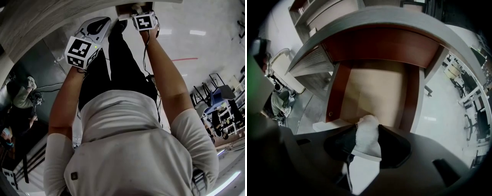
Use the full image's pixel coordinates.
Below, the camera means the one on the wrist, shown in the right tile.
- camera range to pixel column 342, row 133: 5.5 cm
